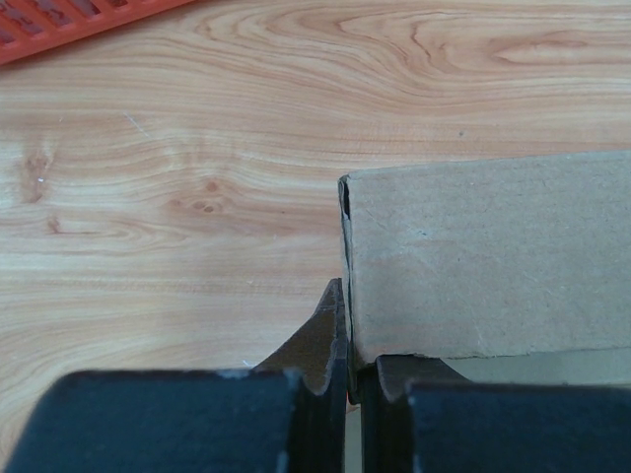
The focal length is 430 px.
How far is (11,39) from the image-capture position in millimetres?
222

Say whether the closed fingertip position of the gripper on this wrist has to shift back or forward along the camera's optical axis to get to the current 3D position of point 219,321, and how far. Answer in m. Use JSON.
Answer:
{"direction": "forward", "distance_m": 0.045}

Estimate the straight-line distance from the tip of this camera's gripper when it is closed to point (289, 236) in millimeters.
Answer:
60

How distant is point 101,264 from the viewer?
0.685 feet

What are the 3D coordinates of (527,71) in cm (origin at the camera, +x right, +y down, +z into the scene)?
(10.7, -8.4, 20.5)

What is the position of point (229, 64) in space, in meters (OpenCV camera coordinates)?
(-0.044, -0.090, 0.229)

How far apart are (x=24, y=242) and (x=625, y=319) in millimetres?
244

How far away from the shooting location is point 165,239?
0.681ft

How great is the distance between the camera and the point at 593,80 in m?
0.20

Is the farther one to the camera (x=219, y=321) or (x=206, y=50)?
(x=206, y=50)

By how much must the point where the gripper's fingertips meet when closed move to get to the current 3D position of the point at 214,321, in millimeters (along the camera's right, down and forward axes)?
(-58, 19, 45)

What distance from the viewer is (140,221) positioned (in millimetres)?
212

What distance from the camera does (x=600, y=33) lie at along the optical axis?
20.5 cm

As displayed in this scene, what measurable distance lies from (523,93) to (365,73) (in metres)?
0.08

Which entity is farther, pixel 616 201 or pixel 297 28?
pixel 297 28

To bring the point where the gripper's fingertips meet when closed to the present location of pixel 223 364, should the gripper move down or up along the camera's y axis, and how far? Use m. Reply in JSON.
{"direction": "down", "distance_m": 0.037}

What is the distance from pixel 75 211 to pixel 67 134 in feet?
0.14

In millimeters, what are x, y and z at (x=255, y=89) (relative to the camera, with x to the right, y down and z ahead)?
(-30, -76, 223)

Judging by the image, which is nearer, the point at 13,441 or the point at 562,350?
the point at 562,350

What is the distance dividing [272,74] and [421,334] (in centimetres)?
17.8

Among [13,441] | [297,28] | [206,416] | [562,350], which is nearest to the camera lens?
[206,416]

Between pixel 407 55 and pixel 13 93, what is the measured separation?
209 mm

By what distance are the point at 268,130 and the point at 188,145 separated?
4.0cm

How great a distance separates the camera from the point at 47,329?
20.4 cm

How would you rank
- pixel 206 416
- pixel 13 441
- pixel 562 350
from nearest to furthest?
pixel 206 416 → pixel 562 350 → pixel 13 441

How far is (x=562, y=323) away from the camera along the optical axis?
0.08 metres

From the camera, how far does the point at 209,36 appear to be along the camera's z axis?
0.23m
